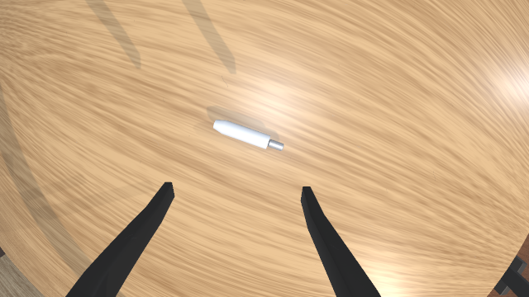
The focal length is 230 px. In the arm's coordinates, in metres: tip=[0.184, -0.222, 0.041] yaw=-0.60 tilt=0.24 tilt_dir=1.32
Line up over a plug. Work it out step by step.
Plug: pixel (246, 134)
Spot straight below the gripper: (249, 164)
Offset right in the picture ≈ -0.001 m
Offset up in the picture ≈ 0.022 m
Picture right, in the arm's axes = (cos(yaw), sin(yaw)) = (cos(-0.60), sin(-0.60)) = (0.825, -0.565)
Picture up, in the arm's axes = (-sin(yaw), cos(yaw)) = (0.565, 0.825)
Move = offset right * picture right + offset up * picture up = -0.001 * (0.825, -0.565) + 0.022 * (0.565, 0.825) = (0.012, 0.019) m
New position = tip + move = (0.184, -0.222) + (0.012, 0.019) = (0.196, -0.203) m
Distance to move = sqrt(0.012^2 + 0.019^2) = 0.022 m
Lined up before the move (within 0.02 m)? 0.022 >= 0.02, so no
